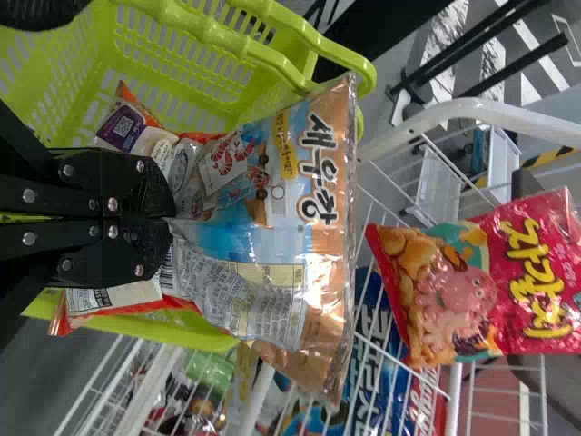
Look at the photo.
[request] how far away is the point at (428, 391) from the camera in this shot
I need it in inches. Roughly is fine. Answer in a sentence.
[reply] Seen from the camera, the point at (428, 391) lies at a depth of 17 inches.
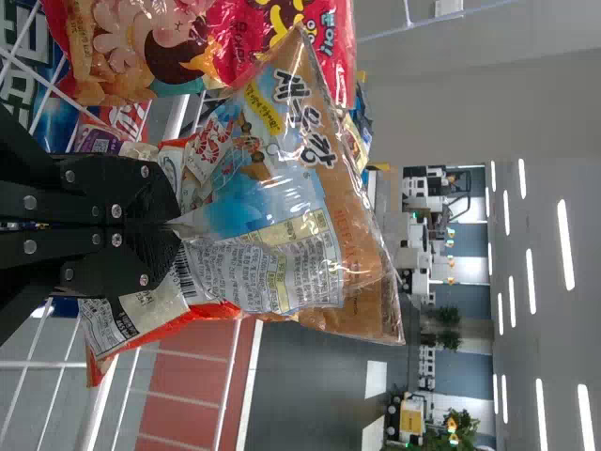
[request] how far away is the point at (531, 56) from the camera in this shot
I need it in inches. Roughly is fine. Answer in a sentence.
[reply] Seen from the camera, the point at (531, 56) lies at a depth of 57 inches.
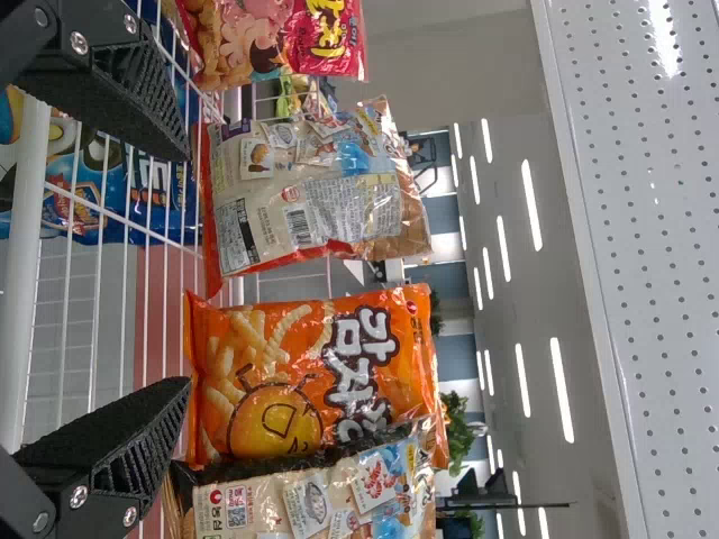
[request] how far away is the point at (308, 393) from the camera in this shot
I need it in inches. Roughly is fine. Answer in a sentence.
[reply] Seen from the camera, the point at (308, 393) lies at a depth of 14 inches.
